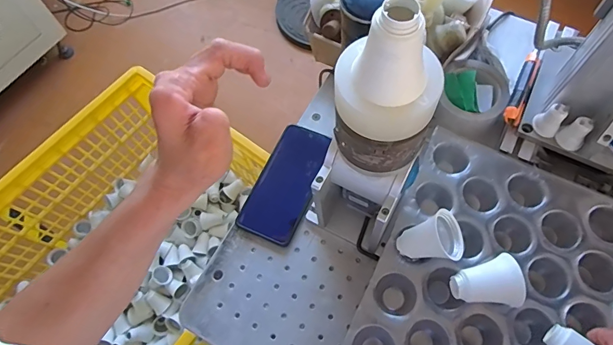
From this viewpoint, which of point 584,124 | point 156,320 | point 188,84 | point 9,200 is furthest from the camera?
point 156,320

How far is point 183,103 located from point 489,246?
368mm

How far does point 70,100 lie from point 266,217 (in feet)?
5.50

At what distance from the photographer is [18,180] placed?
106.6cm

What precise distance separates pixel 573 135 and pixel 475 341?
0.28 metres

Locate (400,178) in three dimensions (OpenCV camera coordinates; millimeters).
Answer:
(87, 5, 363)

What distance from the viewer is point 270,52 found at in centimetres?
189.4

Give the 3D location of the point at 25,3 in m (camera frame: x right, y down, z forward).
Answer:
(-1.010, -0.612, 1.496)

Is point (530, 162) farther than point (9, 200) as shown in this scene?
No

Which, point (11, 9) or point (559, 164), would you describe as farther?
point (11, 9)

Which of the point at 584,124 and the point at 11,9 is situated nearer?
the point at 584,124

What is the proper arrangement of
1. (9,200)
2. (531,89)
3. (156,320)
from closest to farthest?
(531,89) → (9,200) → (156,320)

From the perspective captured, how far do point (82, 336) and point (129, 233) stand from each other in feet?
0.40

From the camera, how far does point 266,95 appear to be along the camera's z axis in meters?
1.96

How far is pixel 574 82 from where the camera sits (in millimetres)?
437

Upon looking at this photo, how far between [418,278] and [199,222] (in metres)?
0.92

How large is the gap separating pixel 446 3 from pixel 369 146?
38.4 cm

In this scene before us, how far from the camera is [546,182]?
468mm

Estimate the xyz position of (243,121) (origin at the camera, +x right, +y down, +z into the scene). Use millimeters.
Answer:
(-309, -255, 2006)

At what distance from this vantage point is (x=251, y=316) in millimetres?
488

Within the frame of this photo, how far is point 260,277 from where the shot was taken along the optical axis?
50.3cm

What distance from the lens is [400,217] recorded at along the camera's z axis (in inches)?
18.30

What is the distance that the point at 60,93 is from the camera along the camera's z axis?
1.80 m
